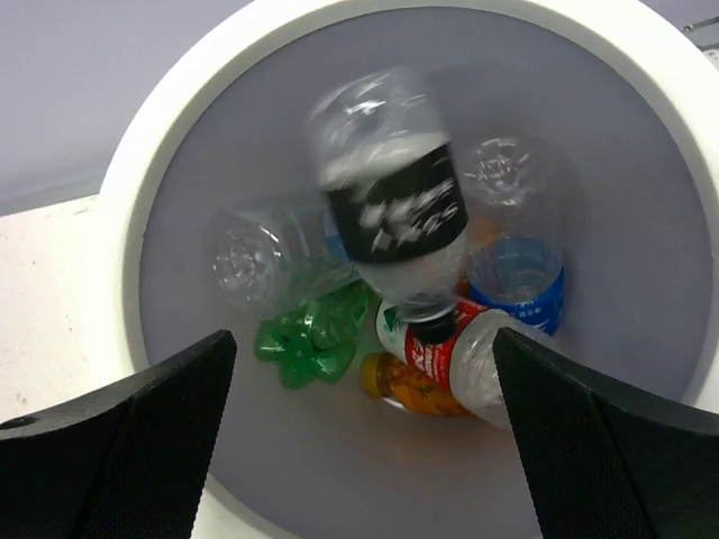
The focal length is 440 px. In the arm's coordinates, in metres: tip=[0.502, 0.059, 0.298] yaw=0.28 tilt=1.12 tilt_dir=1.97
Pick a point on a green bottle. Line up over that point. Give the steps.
Green bottle: pixel (310, 341)
Spot straight below the gripper: (420, 354)
Offset right in the image: about -0.060 m
Offset up in the image: about 0.006 m
Image right, in the arm's axes = (cos(yaw), sin(yaw)) = (cos(0.28), sin(0.28)) = (0.961, 0.276)
Image up, in the arm's axes = (-sin(yaw), cos(yaw)) = (-0.276, 0.961)
Move = offset right * image right + offset up * image up = -0.060 * (0.961, 0.276) + 0.006 * (-0.276, 0.961) = (-0.059, -0.011) m
New position = tip + move = (0.502, 0.059) + (-0.059, -0.011) = (0.443, 0.048) m
Distance to move = sqrt((-0.059)^2 + (-0.011)^2) = 0.060 m
Lined up before the move (within 0.02 m)? 0.060 >= 0.02, so no
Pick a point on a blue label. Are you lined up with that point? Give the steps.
Blue label: pixel (540, 313)
Spot straight below the gripper: (420, 354)
Offset right in the image: about 0.078 m
Offset up in the image: about 0.025 m
Image right, in the arm's axes = (cos(yaw), sin(yaw)) = (cos(0.28), sin(0.28)) = (0.961, 0.276)
Image up, in the arm's axes = (-sin(yaw), cos(yaw)) = (-0.276, 0.961)
Move = offset right * image right + offset up * image up = 0.078 * (0.961, 0.276) + 0.025 * (-0.276, 0.961) = (0.068, 0.046) m
New position = tip + move = (0.502, 0.059) + (0.068, 0.046) = (0.570, 0.105) m
Distance to move = sqrt(0.068^2 + 0.046^2) = 0.082 m
Lined up (within 0.02 m)? 0.082 >= 0.02, so no
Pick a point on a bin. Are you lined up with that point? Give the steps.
Bin: pixel (598, 79)
Spot straight below the gripper: (420, 354)
Offset right in the image: about 0.092 m
Offset up in the image: about 0.104 m
Image right, in the arm's axes = (cos(yaw), sin(yaw)) = (cos(0.28), sin(0.28)) = (0.961, 0.276)
Image up, in the arm's axes = (-sin(yaw), cos(yaw)) = (-0.276, 0.961)
Move = offset right * image right + offset up * image up = 0.092 * (0.961, 0.276) + 0.104 * (-0.276, 0.961) = (0.060, 0.125) m
New position = tip + move = (0.502, 0.059) + (0.060, 0.125) = (0.562, 0.184) m
Distance to move = sqrt(0.060^2 + 0.125^2) = 0.139 m
Lined up (within 0.02 m)? 0.139 >= 0.02, so no
